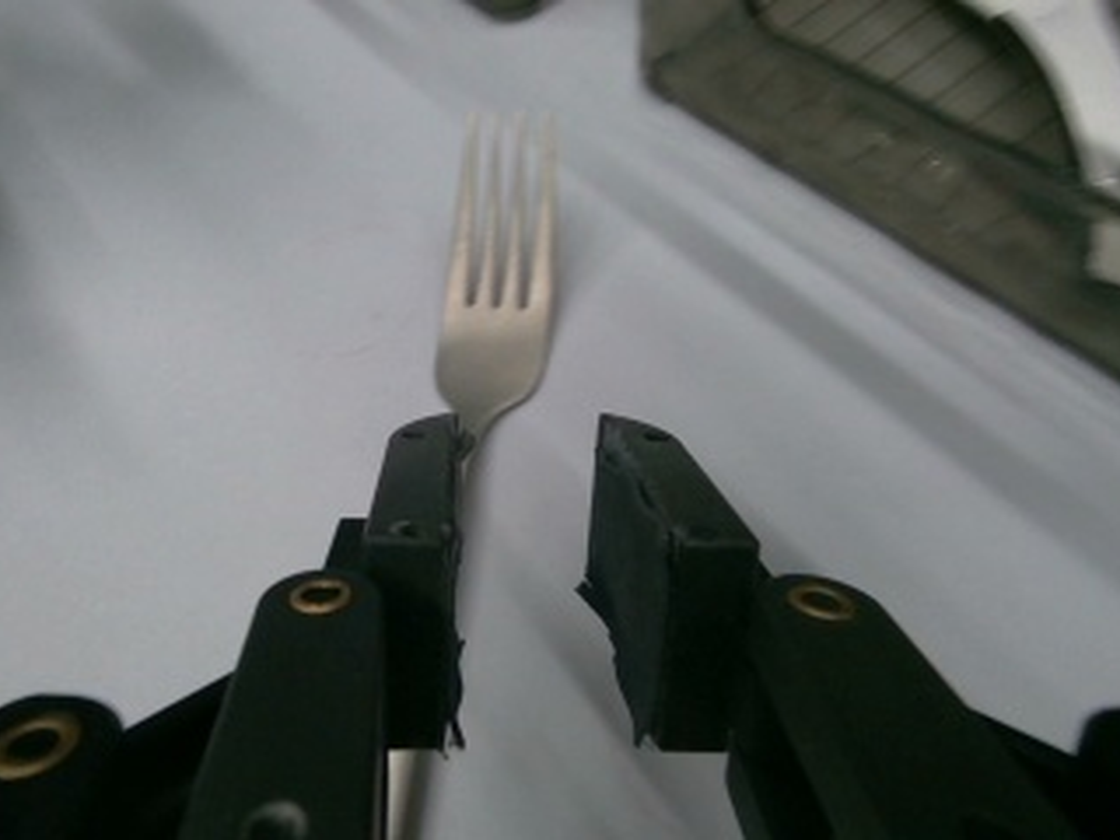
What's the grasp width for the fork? The fork: about 26 mm.
